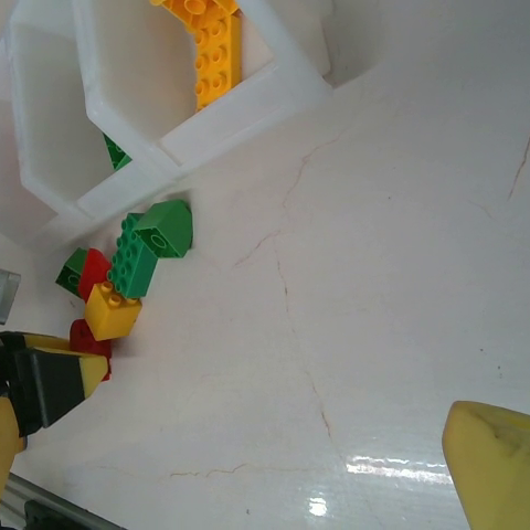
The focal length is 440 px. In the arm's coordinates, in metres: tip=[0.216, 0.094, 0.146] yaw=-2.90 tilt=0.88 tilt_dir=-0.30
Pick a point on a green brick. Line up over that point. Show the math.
Green brick: pixel (163, 229)
Where the gripper would land: (455, 332)
Error right in the image ≈ -0.180 m
Error up in the image ≈ 0.047 m
Image right, in the arm's axes = (cos(yaw), sin(yaw)) = (cos(-2.90), sin(-2.90)) = (-0.971, -0.239)
Image up, in the arm's axes = (-sin(yaw), cos(yaw)) = (0.239, -0.971)
Move = error right * image right + error up * image up = -0.180 * (-0.971, -0.239) + 0.047 * (0.239, -0.971) = (0.186, -0.003) m
Goal = tip + move = (0.216, 0.094) + (0.186, -0.003) = (0.402, 0.091) m
Distance to move = sqrt(0.186^2 + (-0.003)^2) = 0.186 m
Lined up to begin with (within 0.02 m)? 0.186 >= 0.02, so no
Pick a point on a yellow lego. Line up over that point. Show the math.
Yellow lego: pixel (109, 314)
Where the gripper would land: (455, 332)
Error right in the image ≈ -0.251 m
Error up in the image ≈ -0.020 m (as if seen from straight overhead; perspective puts the point's pixel above the landing spot)
Image right, in the arm's axes = (cos(yaw), sin(yaw)) = (cos(-2.90), sin(-2.90)) = (-0.971, -0.239)
Image up, in the arm's axes = (-sin(yaw), cos(yaw)) = (0.239, -0.971)
Move = error right * image right + error up * image up = -0.251 * (-0.971, -0.239) + (-0.020) * (0.239, -0.971) = (0.239, 0.079) m
Goal = tip + move = (0.216, 0.094) + (0.239, 0.079) = (0.455, 0.173) m
Distance to move = sqrt(0.239^2 + 0.079^2) = 0.252 m
Lined up to begin with (within 0.02 m)? 0.252 >= 0.02, so no
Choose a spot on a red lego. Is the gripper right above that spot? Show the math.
Red lego: pixel (97, 267)
Where the gripper would land: (455, 332)
Error right in the image ≈ -0.285 m
Error up in the image ≈ 0.016 m
Image right, in the arm's axes = (cos(yaw), sin(yaw)) = (cos(-2.90), sin(-2.90)) = (-0.971, -0.239)
Image up, in the arm's axes = (-sin(yaw), cos(yaw)) = (0.239, -0.971)
Move = error right * image right + error up * image up = -0.285 * (-0.971, -0.239) + 0.016 * (0.239, -0.971) = (0.281, 0.053) m
Goal = tip + move = (0.216, 0.094) + (0.281, 0.053) = (0.497, 0.147) m
Distance to move = sqrt(0.281^2 + 0.053^2) = 0.286 m
Lined up (within 0.02 m)? 0.286 >= 0.02, so no
